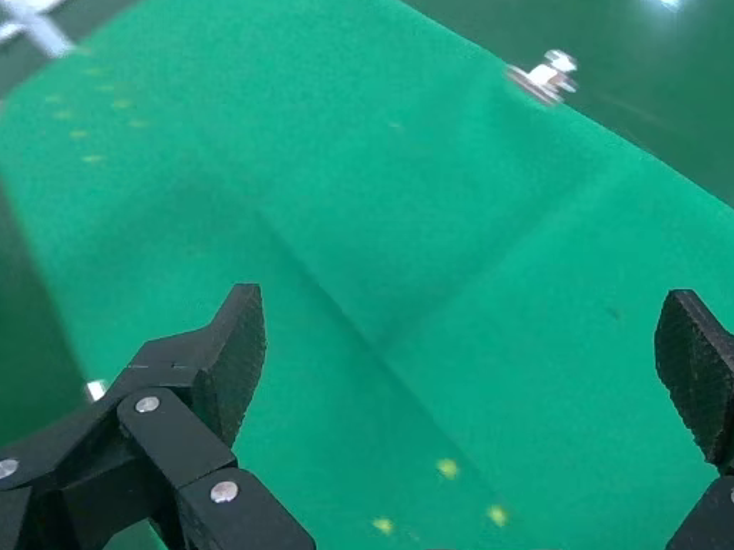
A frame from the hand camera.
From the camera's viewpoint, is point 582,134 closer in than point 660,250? no
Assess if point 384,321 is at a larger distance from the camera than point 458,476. yes
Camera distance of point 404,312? roughly 58.3 centimeters
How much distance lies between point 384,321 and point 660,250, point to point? roughly 26.0 centimeters
